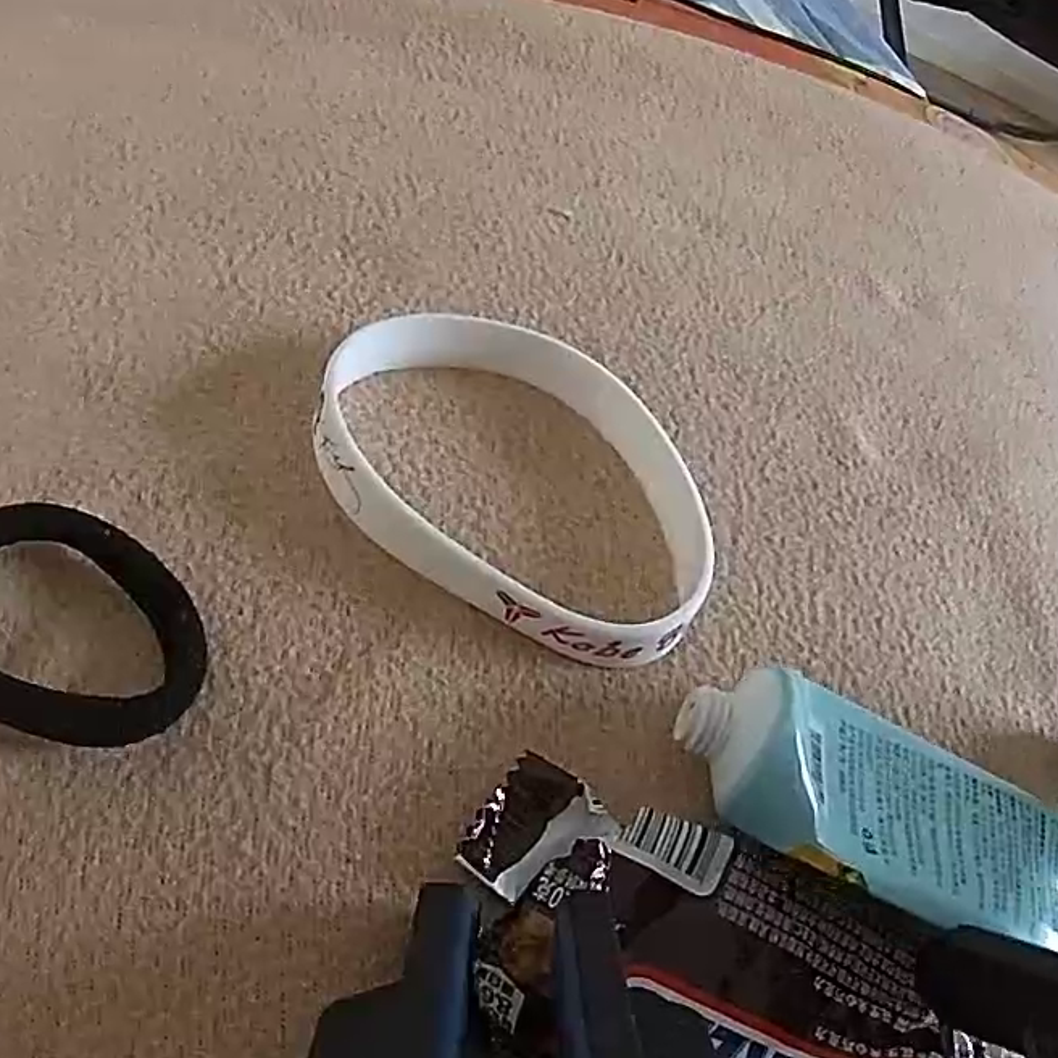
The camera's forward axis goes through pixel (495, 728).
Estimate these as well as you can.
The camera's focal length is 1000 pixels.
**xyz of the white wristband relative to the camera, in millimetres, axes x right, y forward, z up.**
2, 161, 25

